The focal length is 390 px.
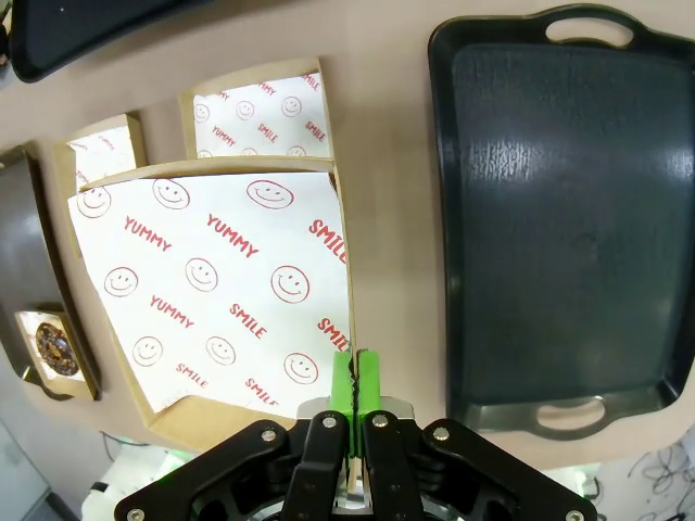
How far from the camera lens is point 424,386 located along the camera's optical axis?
1.294ft

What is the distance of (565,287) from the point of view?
329 millimetres

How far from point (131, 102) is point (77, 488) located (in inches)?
143.56

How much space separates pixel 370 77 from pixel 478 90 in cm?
8.9

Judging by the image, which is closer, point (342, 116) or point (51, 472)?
point (342, 116)

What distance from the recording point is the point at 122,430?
21.23 inches

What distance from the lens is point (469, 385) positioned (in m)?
0.38

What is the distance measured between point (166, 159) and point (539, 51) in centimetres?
35.7

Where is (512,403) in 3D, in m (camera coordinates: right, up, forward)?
(0.172, -0.144, 0.385)

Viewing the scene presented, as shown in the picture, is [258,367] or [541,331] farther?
[541,331]

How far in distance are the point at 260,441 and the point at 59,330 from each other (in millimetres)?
527

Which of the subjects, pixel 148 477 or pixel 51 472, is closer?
pixel 148 477

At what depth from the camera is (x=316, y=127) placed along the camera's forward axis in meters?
0.32

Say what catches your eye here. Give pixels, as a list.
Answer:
- lifted box (212, 287)

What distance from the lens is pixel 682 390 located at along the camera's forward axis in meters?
0.32

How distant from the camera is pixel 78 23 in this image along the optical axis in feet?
1.01

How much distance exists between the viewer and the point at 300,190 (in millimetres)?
138

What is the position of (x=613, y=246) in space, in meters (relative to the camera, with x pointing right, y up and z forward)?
(0.239, 0.021, 0.307)
